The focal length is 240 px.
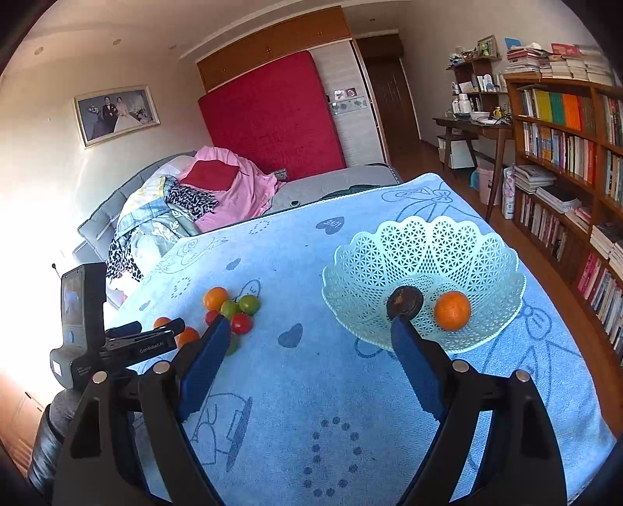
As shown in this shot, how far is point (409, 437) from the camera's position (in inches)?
5.41

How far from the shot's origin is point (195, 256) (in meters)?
0.569

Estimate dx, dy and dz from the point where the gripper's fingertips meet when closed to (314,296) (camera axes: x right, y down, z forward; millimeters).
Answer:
(6, 21, 202)

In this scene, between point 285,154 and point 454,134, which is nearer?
point 454,134

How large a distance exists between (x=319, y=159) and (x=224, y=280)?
113.19 inches

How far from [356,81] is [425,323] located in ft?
11.589

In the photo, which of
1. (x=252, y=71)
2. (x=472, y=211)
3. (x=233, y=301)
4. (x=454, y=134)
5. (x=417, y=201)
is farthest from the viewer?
(x=252, y=71)

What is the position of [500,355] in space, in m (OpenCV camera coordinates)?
(0.183, 0.095, 0.159)

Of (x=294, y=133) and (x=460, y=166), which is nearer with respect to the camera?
(x=460, y=166)

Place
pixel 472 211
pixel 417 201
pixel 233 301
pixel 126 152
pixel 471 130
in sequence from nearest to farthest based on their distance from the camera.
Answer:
pixel 233 301 < pixel 472 211 < pixel 417 201 < pixel 471 130 < pixel 126 152

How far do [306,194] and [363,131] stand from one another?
1843mm

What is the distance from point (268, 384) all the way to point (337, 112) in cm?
347.9

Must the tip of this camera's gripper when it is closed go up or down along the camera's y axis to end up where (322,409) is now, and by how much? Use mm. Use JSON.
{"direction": "down", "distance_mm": 108}

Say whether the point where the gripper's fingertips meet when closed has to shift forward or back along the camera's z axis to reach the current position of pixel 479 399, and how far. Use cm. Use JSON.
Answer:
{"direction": "back", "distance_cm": 7.7}

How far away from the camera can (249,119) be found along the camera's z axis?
2871 millimetres

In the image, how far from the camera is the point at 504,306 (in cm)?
16.4

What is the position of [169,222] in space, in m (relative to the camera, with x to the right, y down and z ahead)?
(-0.742, -0.179, 1.122)

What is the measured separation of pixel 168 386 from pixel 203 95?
399.0 cm

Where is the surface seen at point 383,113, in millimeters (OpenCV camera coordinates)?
(1655, -3159, 4462)

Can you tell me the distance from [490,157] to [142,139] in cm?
365.5

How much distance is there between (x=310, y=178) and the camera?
233.9cm

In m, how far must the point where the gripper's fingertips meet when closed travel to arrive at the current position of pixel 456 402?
0.088

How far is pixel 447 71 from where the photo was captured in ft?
6.548

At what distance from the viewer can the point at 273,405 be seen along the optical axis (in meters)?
0.208

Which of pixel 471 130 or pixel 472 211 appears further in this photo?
pixel 471 130

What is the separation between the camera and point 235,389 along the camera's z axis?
23.4cm

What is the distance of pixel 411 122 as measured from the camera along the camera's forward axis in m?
4.465
